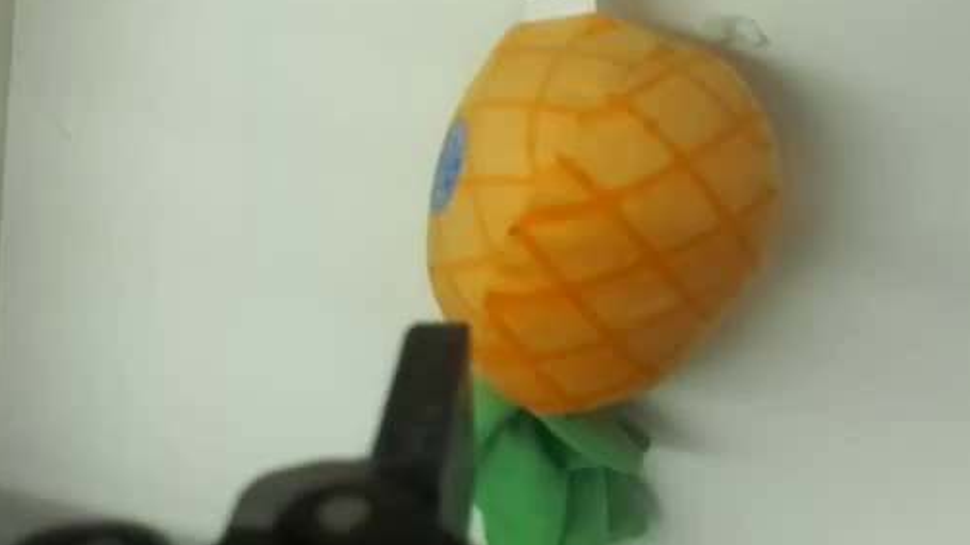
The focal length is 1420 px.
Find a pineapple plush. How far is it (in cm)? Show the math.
Location: (605, 192)
Endpoints: (427, 244), (698, 342)
Span in pixels = √((698 - 427)² + (342 - 244)²) = 288 px
Physical span ≈ 7.0 cm
Distance from the camera = focal length × physical span / span in pixels = 1420 × 7.0 / 288 = 34.5 cm
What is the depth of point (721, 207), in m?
0.334
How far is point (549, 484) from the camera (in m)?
0.384
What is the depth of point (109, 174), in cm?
42.1
